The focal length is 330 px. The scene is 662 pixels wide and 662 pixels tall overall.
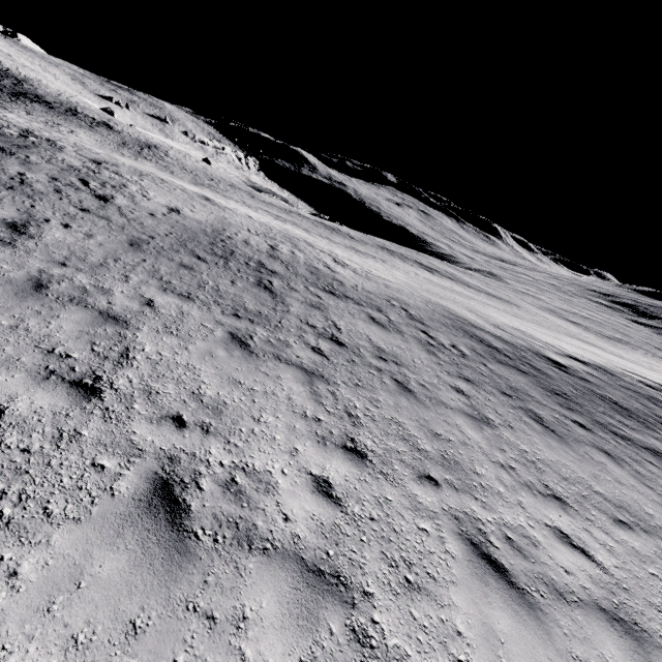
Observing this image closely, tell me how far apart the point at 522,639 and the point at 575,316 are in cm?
7657

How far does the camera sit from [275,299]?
10.4m

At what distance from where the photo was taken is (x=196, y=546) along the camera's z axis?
3.31 meters

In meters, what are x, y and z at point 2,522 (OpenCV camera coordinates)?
(-2.92, 1.71, 2.95)

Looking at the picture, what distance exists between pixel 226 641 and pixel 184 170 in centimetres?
6438

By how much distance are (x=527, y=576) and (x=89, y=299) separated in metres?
8.85

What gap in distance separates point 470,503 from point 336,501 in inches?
94.4

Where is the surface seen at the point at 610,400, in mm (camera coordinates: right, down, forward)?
(10864, 2711, 12852)

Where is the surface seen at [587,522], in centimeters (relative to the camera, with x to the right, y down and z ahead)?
(458, 343, 592)

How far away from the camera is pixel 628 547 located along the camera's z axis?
5668mm

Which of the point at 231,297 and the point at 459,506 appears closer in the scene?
the point at 459,506

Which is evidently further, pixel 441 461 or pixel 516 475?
pixel 516 475

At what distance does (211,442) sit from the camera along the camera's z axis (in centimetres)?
462

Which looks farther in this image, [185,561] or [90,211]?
[90,211]

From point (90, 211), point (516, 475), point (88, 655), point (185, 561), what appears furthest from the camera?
point (90, 211)

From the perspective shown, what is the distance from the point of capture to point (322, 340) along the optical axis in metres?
8.96

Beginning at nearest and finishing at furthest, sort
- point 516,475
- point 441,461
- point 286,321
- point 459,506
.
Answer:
point 459,506
point 441,461
point 516,475
point 286,321

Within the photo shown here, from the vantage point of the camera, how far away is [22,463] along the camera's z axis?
3465 millimetres

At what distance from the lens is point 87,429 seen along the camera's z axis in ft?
13.5

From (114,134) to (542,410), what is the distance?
74.4m

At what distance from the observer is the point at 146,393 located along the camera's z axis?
16.5 ft

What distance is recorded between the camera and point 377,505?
15.1 feet

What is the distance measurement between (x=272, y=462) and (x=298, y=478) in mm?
424
